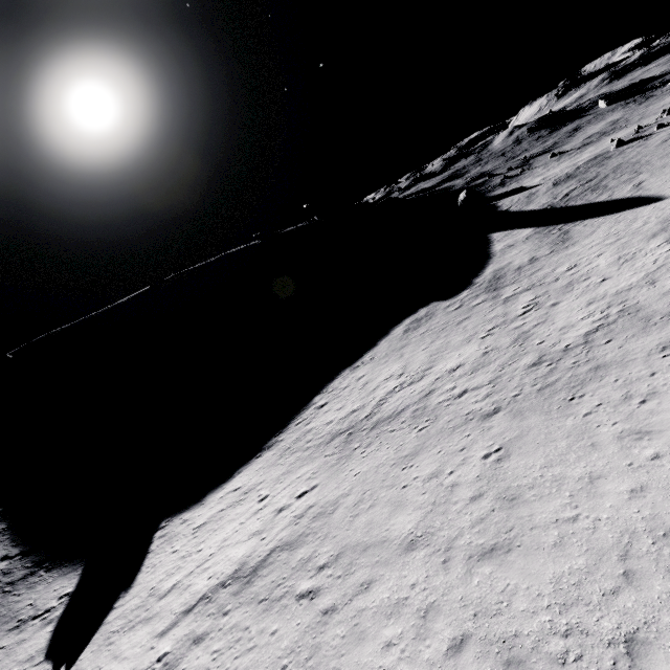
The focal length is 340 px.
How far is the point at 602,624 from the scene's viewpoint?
662 cm

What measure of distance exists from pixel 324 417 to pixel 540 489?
16335 mm

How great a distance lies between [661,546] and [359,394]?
18.2m

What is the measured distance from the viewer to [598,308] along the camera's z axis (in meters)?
17.9

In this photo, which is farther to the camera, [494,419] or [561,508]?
[494,419]

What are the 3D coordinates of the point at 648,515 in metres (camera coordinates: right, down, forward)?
(7.40, 4.26, 7.90)

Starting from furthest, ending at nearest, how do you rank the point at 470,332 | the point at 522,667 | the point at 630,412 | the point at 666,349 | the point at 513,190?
the point at 513,190, the point at 470,332, the point at 666,349, the point at 630,412, the point at 522,667

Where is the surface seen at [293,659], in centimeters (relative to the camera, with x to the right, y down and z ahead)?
(-117, 915, 946)

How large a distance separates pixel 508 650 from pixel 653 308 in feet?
51.9

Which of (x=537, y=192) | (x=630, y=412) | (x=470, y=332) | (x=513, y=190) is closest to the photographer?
(x=630, y=412)

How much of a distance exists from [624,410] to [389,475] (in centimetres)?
868

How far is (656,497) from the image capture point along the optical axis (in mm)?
8148

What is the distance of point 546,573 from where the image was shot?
792 centimetres

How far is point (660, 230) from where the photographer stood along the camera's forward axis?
22.7 metres

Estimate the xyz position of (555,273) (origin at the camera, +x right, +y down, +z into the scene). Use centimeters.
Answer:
(1694, -471, 2575)

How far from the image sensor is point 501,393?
15352mm

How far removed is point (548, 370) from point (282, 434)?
61.2ft

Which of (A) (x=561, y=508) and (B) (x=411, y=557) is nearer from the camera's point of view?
(A) (x=561, y=508)

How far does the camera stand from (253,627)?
11328mm

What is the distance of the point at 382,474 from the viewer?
14.8 meters

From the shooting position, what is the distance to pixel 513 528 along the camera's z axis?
9328 millimetres

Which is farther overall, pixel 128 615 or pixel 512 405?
pixel 128 615

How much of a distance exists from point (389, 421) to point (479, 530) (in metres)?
8.94
